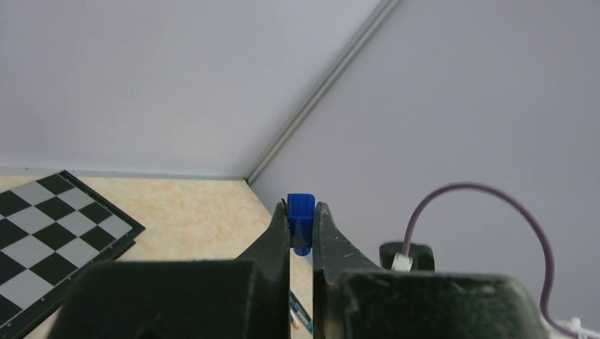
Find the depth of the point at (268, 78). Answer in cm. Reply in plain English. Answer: 72.4 cm or so.
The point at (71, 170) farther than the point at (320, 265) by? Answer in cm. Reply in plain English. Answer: The point at (71, 170) is 46.9 cm farther back.
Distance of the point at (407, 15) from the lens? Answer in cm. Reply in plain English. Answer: Maybe 78.5 cm.
